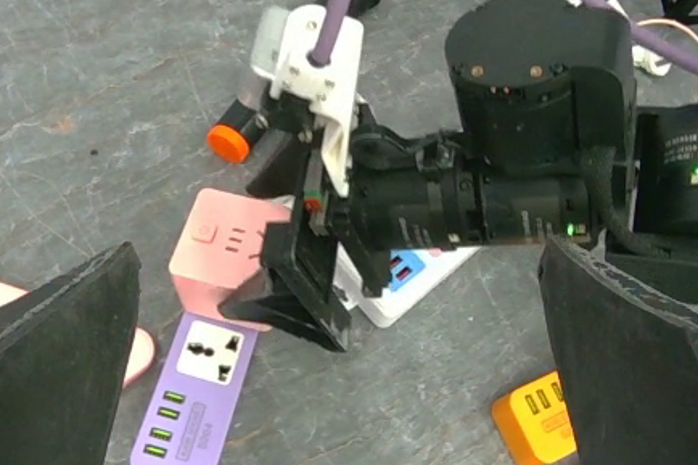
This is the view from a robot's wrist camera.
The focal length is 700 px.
Which lateral direction decreases the gripper's distance from the white power strip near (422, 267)?
A. left
B. right
B
right or left: where does the white power strip have to go to get to the pink cube power socket?
A. left
B. right
A
Is 8 inches of forward travel enough to carry the fingertips beyond the point where they line up with the pink cube power socket?
A. Yes
B. No
A
